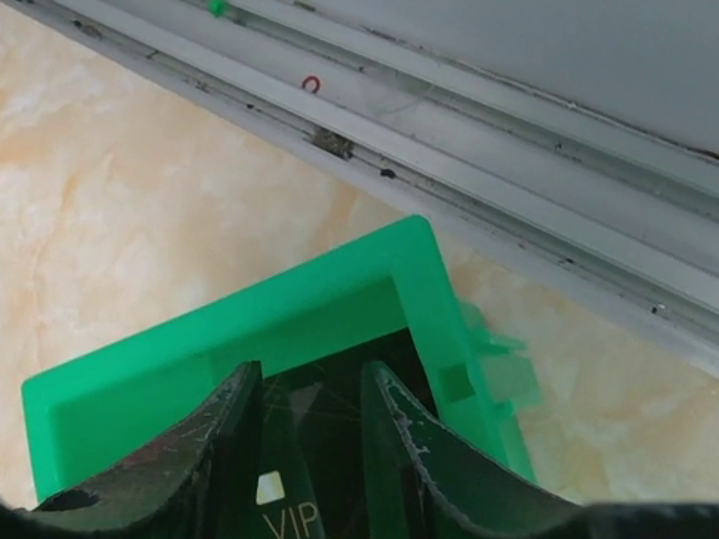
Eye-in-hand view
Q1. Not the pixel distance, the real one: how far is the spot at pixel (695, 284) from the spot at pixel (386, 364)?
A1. 11.3 cm.

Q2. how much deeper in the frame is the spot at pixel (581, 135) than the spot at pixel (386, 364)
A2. 10.5 cm.

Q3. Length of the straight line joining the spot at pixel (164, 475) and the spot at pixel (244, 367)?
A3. 5.5 cm.

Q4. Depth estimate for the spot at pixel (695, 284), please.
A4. 20.0 cm.

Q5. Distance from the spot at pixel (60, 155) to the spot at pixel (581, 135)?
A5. 22.3 cm.

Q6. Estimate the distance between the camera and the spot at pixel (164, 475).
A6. 8.0 cm.

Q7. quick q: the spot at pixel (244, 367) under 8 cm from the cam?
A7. No.

